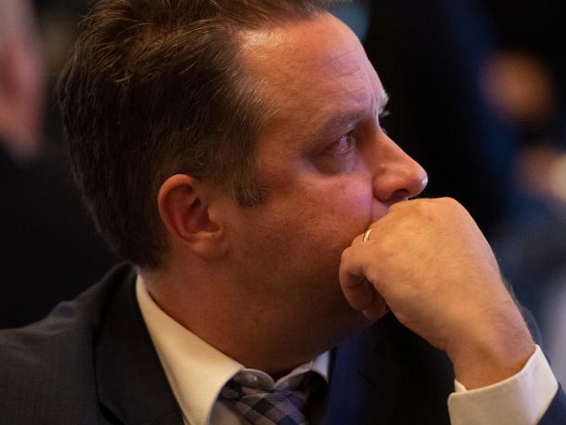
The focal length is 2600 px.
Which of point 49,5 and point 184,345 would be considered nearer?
point 184,345

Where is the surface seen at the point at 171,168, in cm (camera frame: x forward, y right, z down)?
(356, -15, -6)

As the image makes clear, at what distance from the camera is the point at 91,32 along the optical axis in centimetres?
355

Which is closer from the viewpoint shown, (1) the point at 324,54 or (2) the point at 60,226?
(1) the point at 324,54

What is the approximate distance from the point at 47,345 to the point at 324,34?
0.56 m

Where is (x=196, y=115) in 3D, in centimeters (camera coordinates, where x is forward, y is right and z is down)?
(350, -12, -13)

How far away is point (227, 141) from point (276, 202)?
105mm

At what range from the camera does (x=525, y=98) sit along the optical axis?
7846 mm

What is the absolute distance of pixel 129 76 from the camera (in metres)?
3.45

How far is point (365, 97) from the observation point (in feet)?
11.6

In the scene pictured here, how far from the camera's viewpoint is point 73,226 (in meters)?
4.79

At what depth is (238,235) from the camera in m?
3.55

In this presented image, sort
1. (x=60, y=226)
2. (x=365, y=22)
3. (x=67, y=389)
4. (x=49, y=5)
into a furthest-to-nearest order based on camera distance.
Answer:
(x=49, y=5), (x=365, y=22), (x=60, y=226), (x=67, y=389)

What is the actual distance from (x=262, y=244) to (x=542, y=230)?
154 inches

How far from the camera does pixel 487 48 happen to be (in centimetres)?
736

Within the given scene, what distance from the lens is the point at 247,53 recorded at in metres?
3.46

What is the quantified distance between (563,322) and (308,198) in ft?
12.7

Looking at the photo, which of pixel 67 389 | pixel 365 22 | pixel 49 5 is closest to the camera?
pixel 67 389

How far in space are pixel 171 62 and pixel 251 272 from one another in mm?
321

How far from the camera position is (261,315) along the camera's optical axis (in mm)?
3557

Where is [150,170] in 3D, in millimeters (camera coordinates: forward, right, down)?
(3588, -183, -58)

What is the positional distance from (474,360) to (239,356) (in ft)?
1.62
